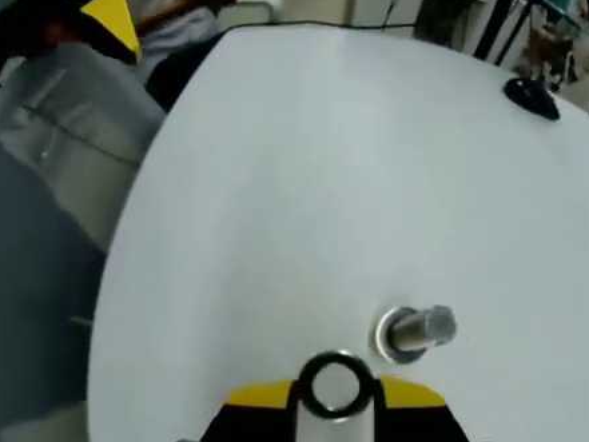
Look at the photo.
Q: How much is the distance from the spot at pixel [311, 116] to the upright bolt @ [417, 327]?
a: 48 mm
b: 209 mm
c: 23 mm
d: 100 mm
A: b
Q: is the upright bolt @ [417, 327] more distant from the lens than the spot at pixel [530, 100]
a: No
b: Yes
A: a
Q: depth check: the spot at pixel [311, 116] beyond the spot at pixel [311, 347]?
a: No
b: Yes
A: b
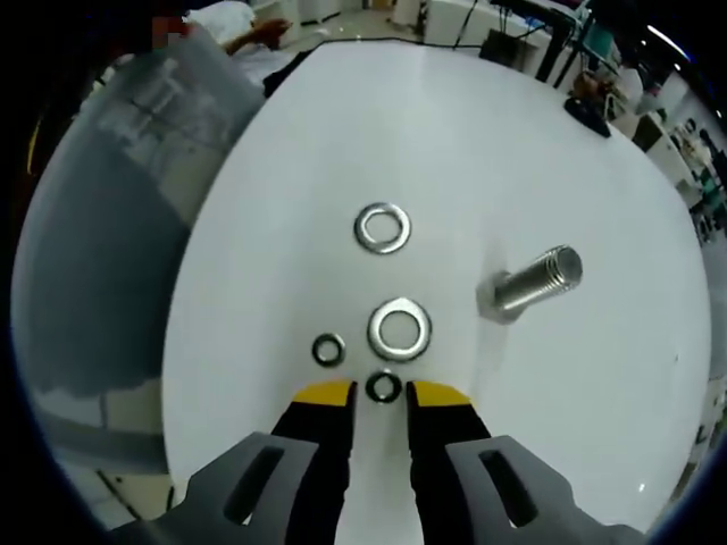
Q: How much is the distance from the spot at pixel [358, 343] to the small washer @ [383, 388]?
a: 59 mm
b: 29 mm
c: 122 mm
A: b
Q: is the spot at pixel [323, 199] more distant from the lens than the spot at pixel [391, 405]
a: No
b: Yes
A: b
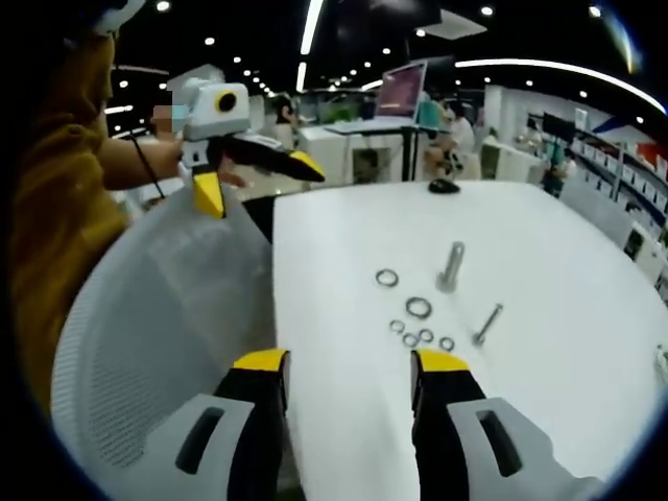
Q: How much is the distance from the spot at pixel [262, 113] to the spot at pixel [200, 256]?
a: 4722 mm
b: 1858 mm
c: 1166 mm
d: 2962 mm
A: a
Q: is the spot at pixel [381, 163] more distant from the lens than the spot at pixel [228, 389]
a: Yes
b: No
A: a
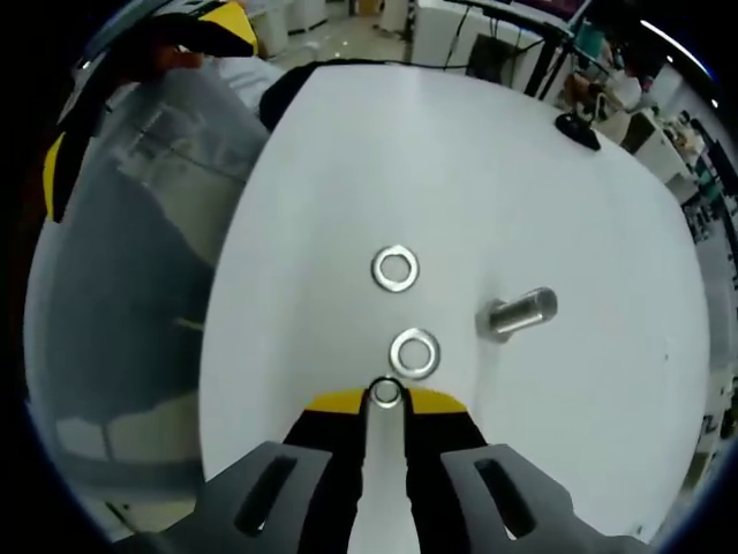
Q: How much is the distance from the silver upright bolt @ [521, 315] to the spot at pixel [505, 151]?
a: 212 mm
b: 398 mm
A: a
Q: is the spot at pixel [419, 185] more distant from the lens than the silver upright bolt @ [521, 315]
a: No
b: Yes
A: b
